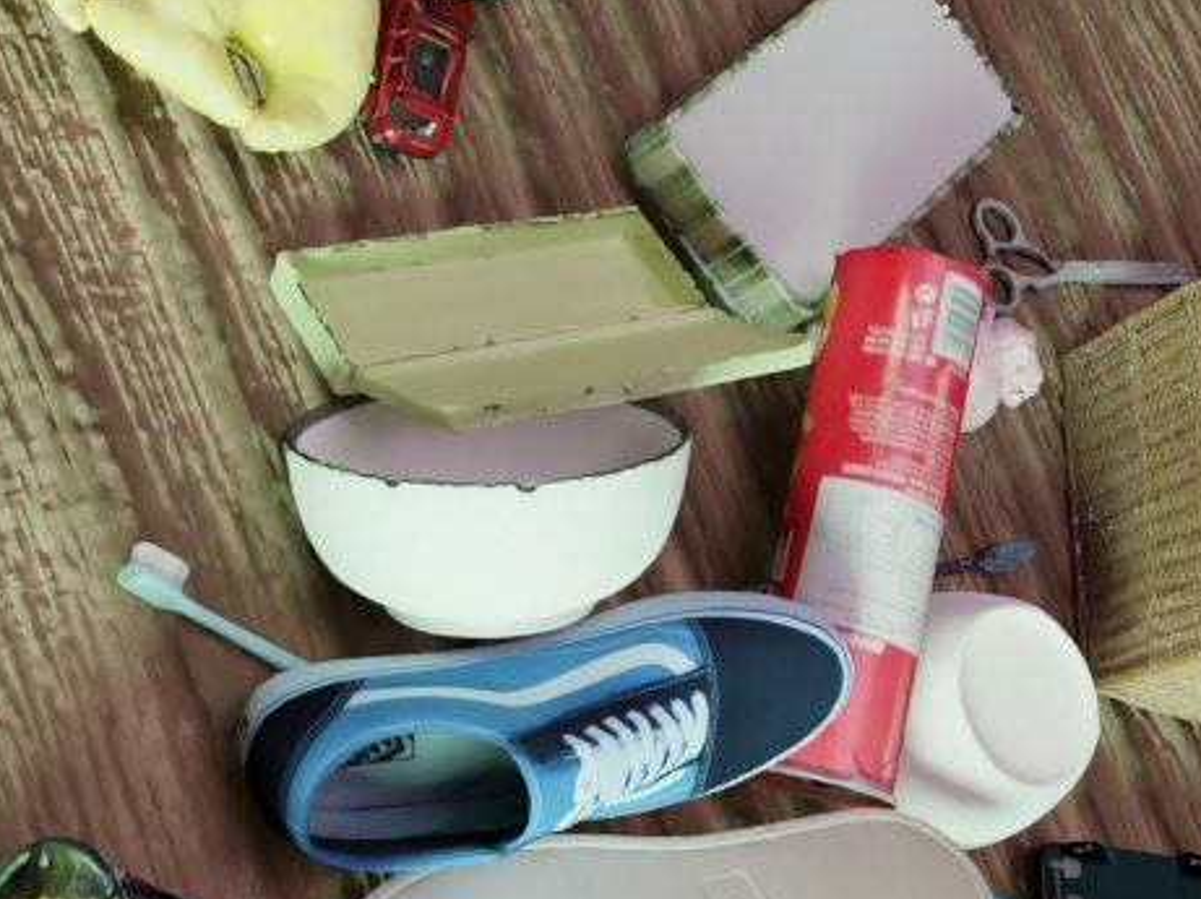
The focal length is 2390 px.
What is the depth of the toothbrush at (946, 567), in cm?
107.4
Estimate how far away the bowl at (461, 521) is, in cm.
90.6
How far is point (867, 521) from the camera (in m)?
0.974
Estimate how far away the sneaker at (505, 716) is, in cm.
87.7
